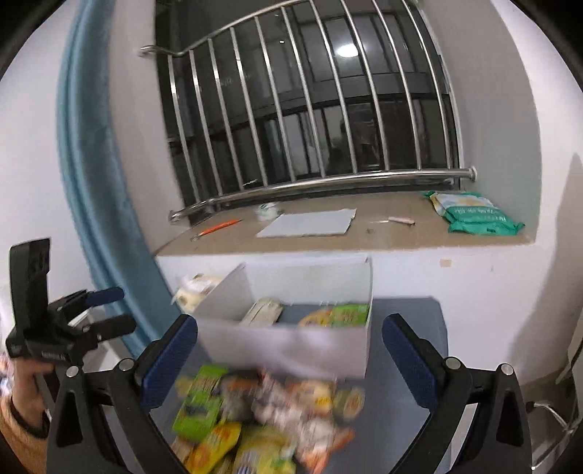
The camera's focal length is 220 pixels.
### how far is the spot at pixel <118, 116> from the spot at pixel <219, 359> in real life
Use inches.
35.2

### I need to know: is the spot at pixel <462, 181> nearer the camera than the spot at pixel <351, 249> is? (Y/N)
N

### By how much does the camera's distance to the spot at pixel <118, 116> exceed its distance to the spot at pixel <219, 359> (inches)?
7.1

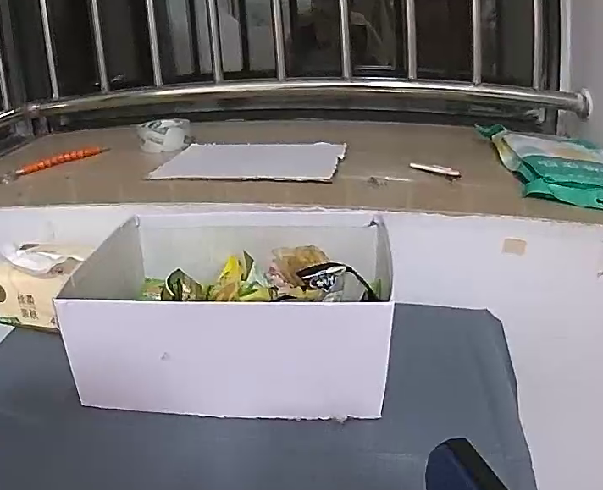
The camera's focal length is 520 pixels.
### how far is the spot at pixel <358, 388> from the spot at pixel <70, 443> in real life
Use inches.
10.0

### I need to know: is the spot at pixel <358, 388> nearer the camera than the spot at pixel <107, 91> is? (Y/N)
Y

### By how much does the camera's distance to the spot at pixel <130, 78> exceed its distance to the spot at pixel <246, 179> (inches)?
13.0

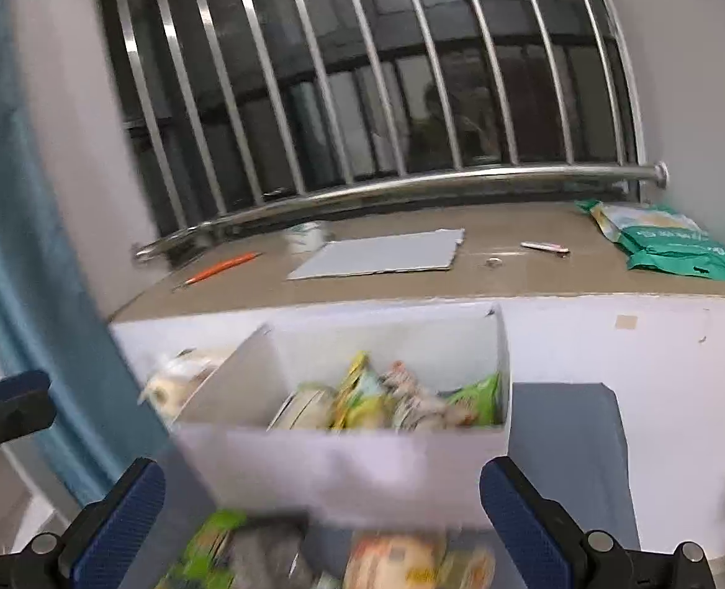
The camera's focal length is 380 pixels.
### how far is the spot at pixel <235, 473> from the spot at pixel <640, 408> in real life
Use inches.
20.2

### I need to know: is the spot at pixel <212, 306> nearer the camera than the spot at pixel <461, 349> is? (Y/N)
N

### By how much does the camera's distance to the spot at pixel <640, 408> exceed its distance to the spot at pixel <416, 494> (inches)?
5.7

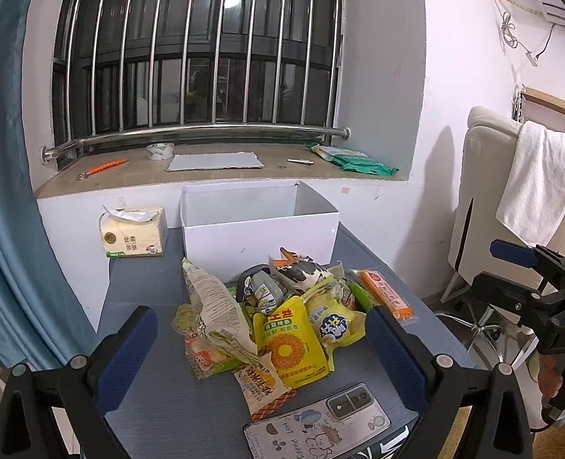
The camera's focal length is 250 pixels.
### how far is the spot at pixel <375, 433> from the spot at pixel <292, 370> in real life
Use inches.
5.2

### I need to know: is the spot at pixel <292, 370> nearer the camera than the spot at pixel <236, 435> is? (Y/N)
N

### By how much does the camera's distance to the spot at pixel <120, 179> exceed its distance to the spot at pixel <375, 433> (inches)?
13.6

